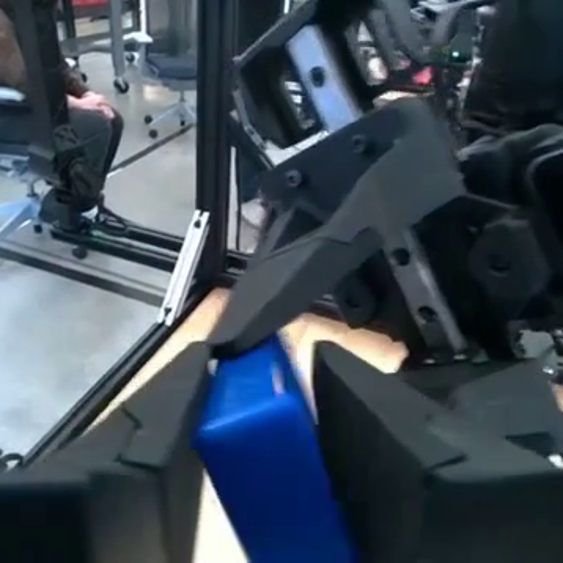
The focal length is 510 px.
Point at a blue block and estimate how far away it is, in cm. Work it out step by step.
Location: (255, 442)
Opposite edges: (216, 487), (319, 446)
Apparent size = √((319 - 216)² + (487 - 446)²) = 111 px
True size ≈ 1.7 cm
Distance from the camera = focal length × true size / apparent size = 510 × 1.7 / 111 = 7.8 cm
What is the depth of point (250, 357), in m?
0.106
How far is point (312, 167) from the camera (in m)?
0.152
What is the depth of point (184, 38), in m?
3.691
